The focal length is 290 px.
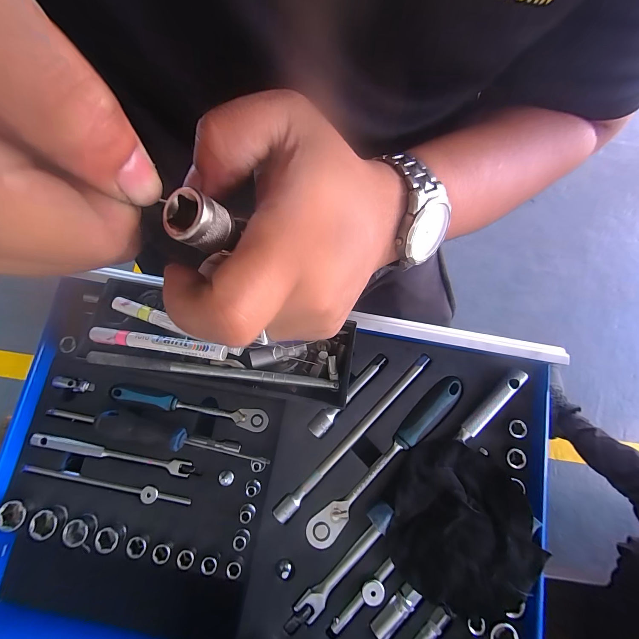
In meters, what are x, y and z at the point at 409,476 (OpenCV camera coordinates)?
(0.098, 0.171, 0.315)

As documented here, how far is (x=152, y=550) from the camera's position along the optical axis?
30.6 centimetres

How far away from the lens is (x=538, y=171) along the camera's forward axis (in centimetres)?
21.1

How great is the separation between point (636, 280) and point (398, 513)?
1.742 m

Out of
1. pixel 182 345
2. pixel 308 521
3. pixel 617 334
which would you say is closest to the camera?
pixel 182 345

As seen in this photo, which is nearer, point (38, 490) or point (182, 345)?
point (182, 345)

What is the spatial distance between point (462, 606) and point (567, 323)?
1.336 meters

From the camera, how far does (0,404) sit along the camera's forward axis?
1.428m

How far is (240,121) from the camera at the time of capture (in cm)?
10.2

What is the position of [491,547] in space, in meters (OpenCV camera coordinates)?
(0.173, 0.229, 0.291)

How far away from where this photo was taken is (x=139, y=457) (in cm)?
33.3

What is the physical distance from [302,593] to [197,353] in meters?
0.275

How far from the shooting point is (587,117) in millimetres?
217

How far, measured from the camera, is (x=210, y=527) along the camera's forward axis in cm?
31.5

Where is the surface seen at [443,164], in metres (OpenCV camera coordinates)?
(0.073, -0.092, 0.171)

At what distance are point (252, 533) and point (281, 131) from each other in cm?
37.1

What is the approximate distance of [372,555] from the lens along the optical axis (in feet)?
1.007

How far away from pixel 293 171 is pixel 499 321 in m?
1.479

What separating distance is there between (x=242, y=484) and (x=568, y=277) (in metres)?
1.589

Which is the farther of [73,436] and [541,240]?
[541,240]

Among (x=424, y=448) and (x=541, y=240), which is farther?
(x=541, y=240)

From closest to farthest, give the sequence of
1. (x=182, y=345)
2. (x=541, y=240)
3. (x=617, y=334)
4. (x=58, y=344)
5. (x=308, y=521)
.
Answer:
(x=182, y=345) < (x=308, y=521) < (x=58, y=344) < (x=617, y=334) < (x=541, y=240)

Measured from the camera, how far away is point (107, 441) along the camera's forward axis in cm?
32.8
